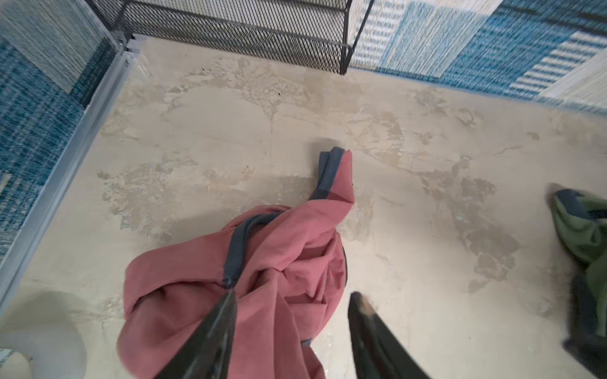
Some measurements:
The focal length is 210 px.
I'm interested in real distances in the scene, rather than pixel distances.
how far between pixel (251, 179) and pixel (142, 46)
Answer:
approx. 0.318 m
How far is pixel (235, 176) from me, looking through this camera?
Answer:
approx. 0.317 m
What is the distance between the camera and pixel (487, 132)?
Answer:
approx. 0.385 m
What is the direct line distance between pixel (487, 132) and pixel (235, 176)?
Answer:
approx. 0.452 m
please estimate depth for pixel (421, 102)
Answer:
approx. 0.396 m
